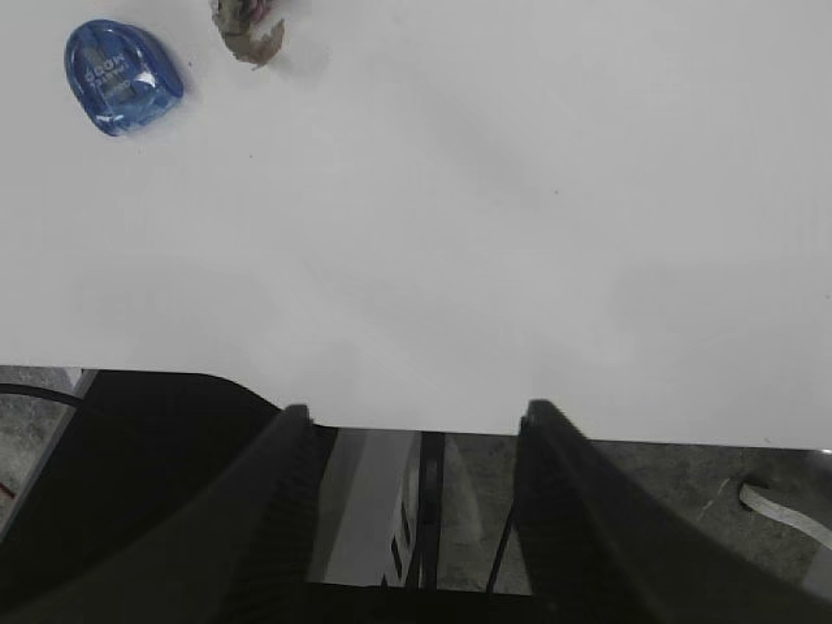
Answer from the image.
> How far must the end effector move forward until its tips are level with the blue pencil sharpener (mm)?
About 161 millimetres.
> How far left or right should I steer the arm to line up with the blue pencil sharpener (mm)?
108 millimetres left.
> I'm the arm. In my wrist camera, how far is the blue pencil sharpener above or below where I'm pointing (mm)?
45 millimetres up.
